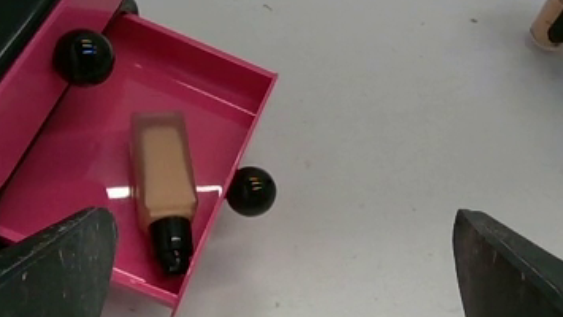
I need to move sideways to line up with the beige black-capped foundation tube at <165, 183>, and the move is 0.073 m left.
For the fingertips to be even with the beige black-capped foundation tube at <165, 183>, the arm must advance 0.127 m.
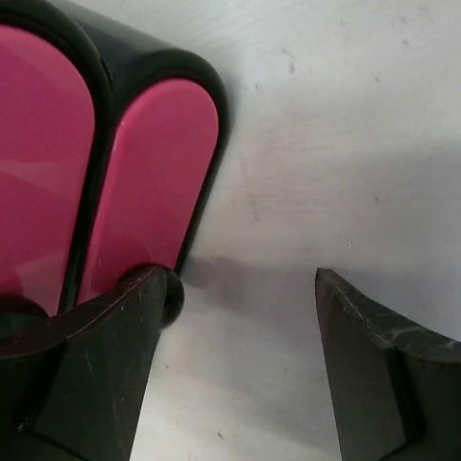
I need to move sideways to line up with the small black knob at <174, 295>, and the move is 0.029 m left.
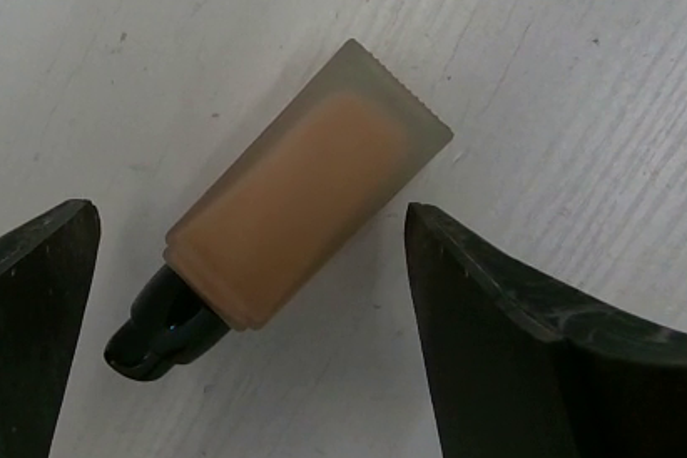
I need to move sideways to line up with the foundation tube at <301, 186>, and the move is 0.012 m right.
